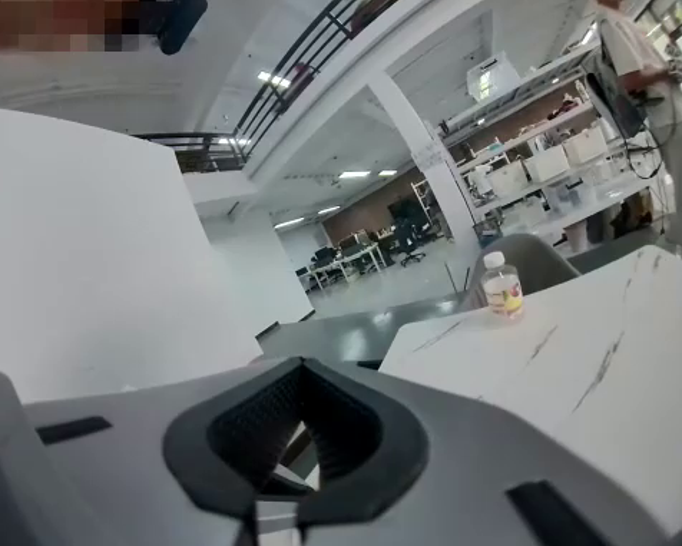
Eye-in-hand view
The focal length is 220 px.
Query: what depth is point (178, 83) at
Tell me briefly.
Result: The camera sees point (178, 83) at a depth of 2.682 meters.
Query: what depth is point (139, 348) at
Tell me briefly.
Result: The camera sees point (139, 348) at a depth of 0.626 meters.
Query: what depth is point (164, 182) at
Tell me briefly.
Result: The camera sees point (164, 182) at a depth of 0.898 meters.
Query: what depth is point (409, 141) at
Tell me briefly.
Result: The camera sees point (409, 141) at a depth of 1.800 meters.
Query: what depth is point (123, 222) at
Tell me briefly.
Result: The camera sees point (123, 222) at a depth of 0.685 meters.
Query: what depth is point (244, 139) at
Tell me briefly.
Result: The camera sees point (244, 139) at a depth of 3.316 meters.
